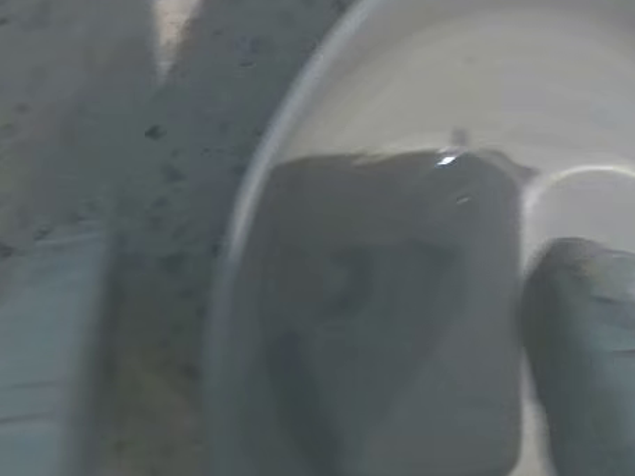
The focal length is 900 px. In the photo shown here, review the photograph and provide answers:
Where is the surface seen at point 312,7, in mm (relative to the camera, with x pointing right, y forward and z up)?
(-1, 154, 38)

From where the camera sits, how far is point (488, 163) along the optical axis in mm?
157

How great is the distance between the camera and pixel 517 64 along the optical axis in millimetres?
158

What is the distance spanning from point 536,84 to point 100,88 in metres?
0.075

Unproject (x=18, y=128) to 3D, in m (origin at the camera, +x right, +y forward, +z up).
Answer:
(-0.051, 0.150, 0.018)

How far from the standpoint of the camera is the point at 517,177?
0.527 ft

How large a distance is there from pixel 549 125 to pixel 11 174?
0.093 meters

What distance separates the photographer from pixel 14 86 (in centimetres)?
14.9

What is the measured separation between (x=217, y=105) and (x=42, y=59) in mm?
31

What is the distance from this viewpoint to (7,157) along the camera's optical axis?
0.490 feet

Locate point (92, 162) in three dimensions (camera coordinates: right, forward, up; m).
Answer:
(-0.038, 0.150, 0.013)

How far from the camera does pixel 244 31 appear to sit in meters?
0.153

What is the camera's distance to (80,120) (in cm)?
15.1

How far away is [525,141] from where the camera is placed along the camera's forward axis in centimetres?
16.2

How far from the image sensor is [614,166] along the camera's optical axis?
0.169m
